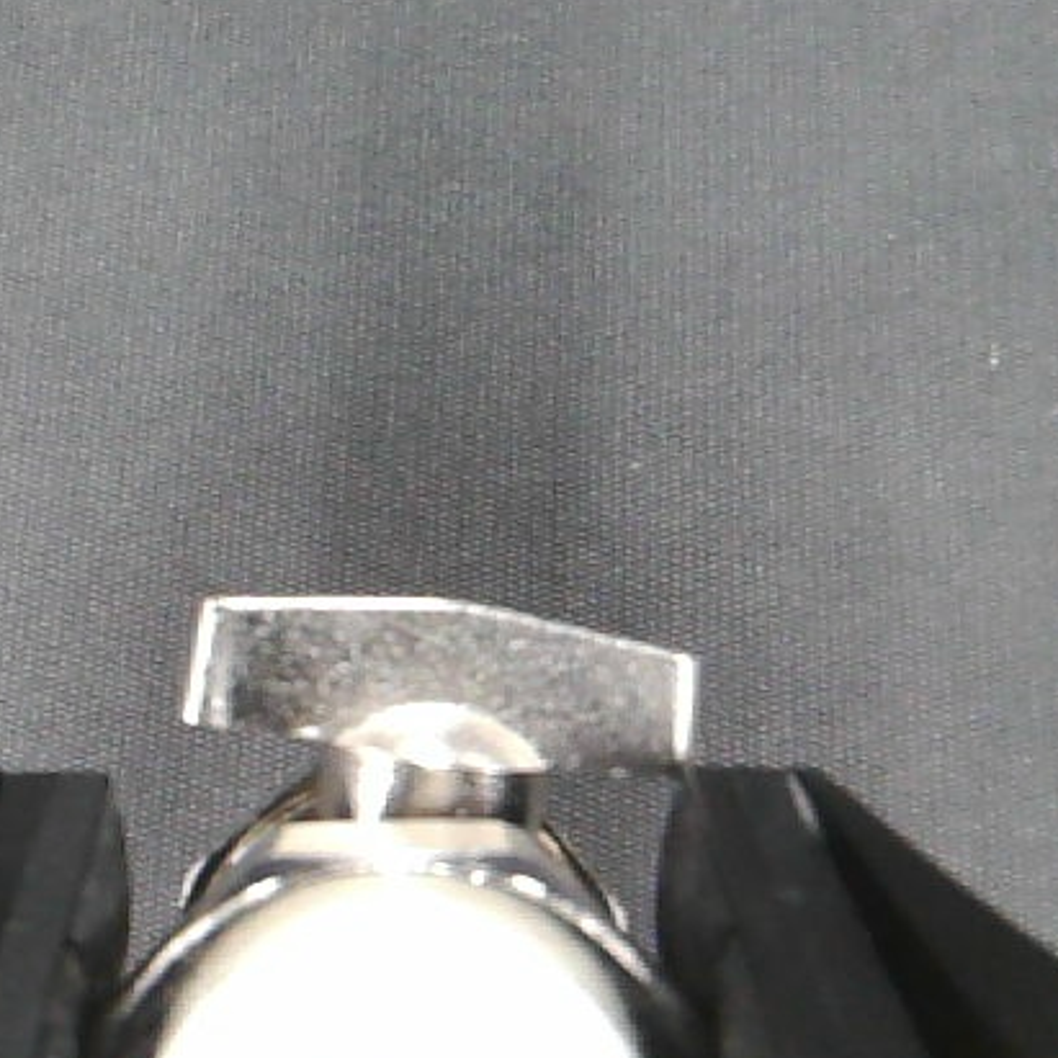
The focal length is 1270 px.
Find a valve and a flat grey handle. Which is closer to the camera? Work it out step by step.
Valve: at (395, 976), depth ≈ 8.5 cm
Flat grey handle: at (444, 686), depth ≈ 10.8 cm
Comparison: 8.5 < 10.8
Answer: valve
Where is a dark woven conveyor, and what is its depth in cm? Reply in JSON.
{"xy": [395, 253], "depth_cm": 28.8}
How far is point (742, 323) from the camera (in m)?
0.275
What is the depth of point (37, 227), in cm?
29.4
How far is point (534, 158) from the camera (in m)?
0.290
